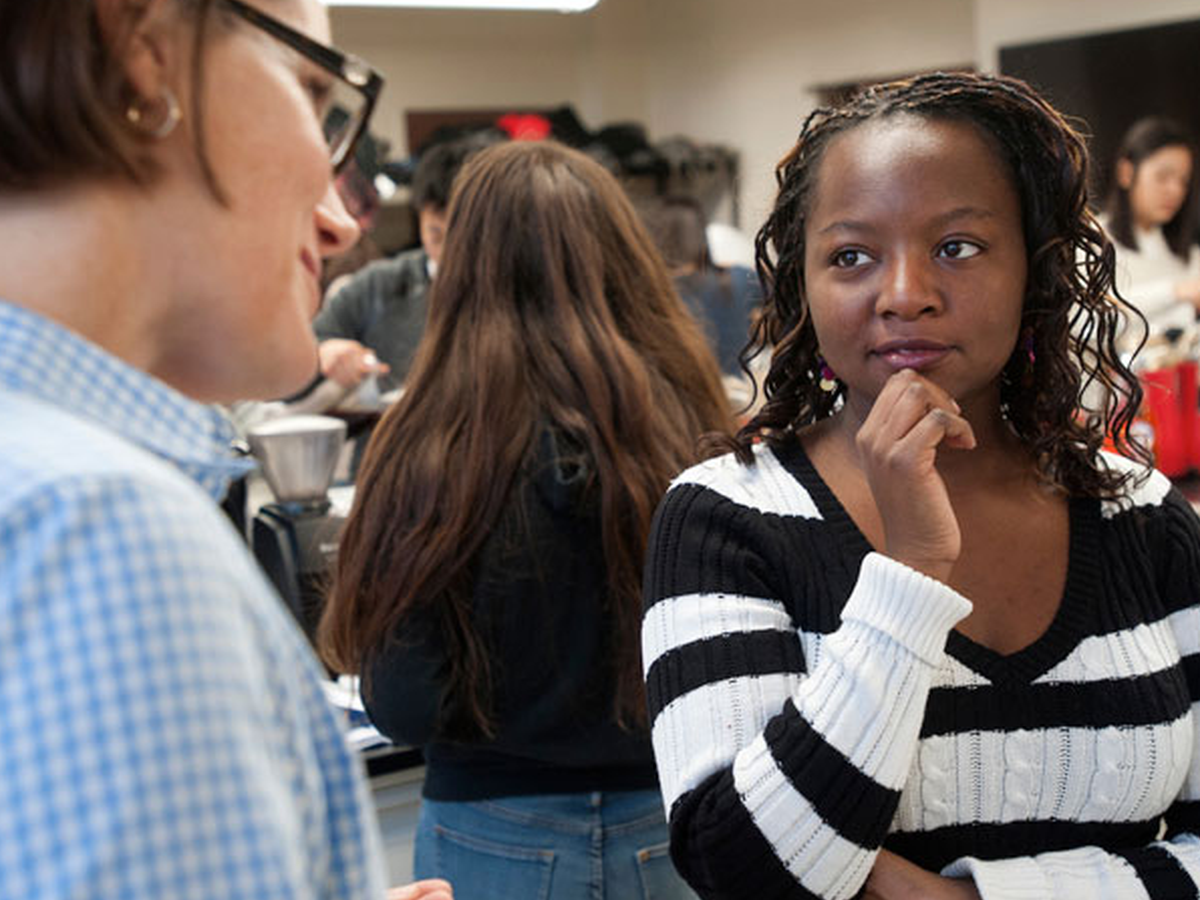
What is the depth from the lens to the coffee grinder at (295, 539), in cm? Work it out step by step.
Edge pixels: (306, 415), (306, 633)
Real size across the line of sight ≈ 38.4 cm
Size in pixels = 633 - 415 = 218 px
Focal length ≈ 1520 px
Distance = focal length · real size / size in pixels = 1520 · 38.4 / 218 = 267.7 cm
